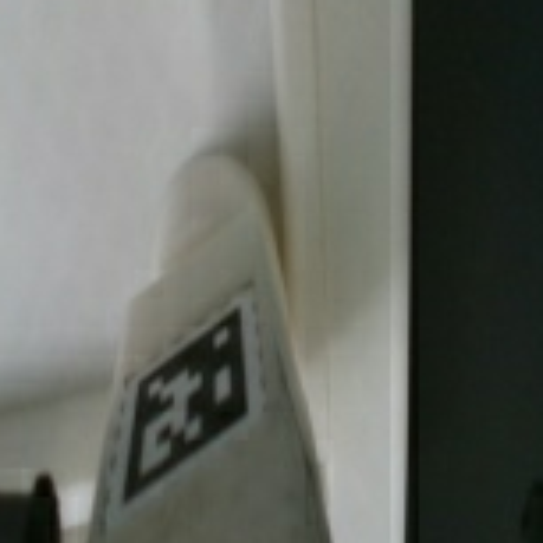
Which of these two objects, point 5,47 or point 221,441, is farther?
point 5,47

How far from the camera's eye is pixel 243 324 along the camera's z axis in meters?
0.096

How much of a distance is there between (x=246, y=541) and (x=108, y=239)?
0.096m

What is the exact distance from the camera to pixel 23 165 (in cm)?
14.3

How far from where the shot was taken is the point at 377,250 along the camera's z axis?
0.133 m

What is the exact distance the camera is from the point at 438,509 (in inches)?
7.46

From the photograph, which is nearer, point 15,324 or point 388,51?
point 388,51

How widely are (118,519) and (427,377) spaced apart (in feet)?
0.392

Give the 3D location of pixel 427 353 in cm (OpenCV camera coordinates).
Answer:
(4.8, 1.4, 17.4)

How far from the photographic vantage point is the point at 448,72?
0.154 m

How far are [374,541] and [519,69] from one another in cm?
8.3

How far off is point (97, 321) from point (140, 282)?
0.014m

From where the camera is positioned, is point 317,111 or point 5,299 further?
point 5,299

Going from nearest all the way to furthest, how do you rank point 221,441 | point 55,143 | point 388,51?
point 221,441 → point 388,51 → point 55,143

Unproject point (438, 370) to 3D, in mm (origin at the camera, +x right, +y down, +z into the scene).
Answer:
(52, 17, 177)

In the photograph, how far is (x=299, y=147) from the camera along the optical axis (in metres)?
0.125

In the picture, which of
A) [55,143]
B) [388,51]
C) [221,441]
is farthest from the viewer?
[55,143]

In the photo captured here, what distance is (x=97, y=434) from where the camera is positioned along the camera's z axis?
15.0 centimetres

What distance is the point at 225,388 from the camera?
0.286ft

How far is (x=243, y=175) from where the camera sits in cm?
14.8

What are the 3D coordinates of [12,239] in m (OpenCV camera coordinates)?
(-0.069, -0.005, 0.147)

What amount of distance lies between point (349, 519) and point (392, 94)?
0.214ft
